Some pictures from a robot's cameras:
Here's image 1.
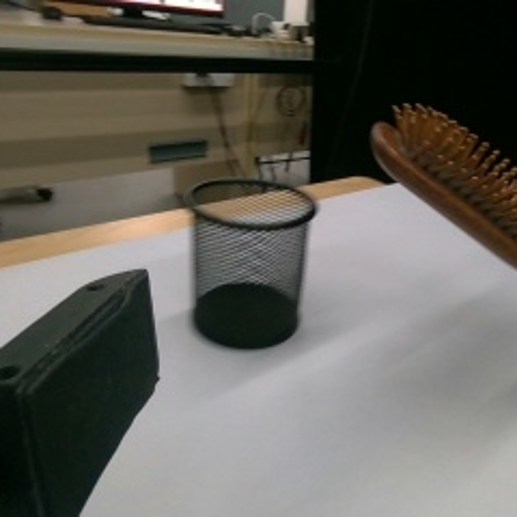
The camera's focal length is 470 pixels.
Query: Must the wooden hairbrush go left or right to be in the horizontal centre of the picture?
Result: Left
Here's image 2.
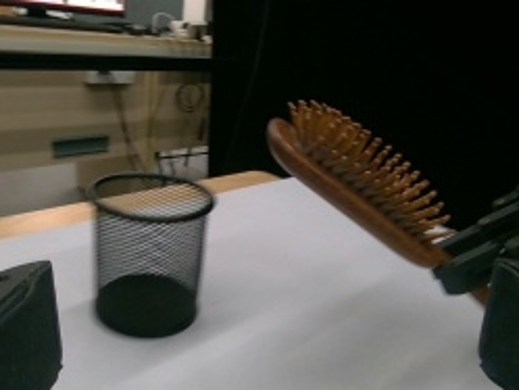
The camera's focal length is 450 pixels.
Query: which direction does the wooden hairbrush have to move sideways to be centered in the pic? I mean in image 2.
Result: Left
